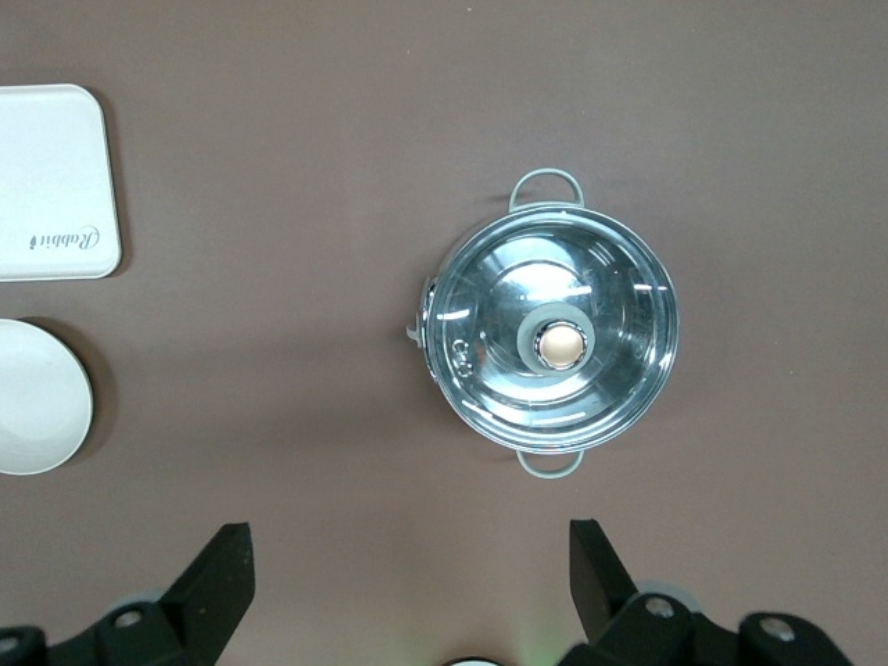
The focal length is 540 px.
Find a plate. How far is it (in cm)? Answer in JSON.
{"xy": [45, 382], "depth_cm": 67.3}
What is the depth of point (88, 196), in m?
0.636
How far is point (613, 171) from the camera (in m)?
0.619
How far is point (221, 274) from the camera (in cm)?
65.1
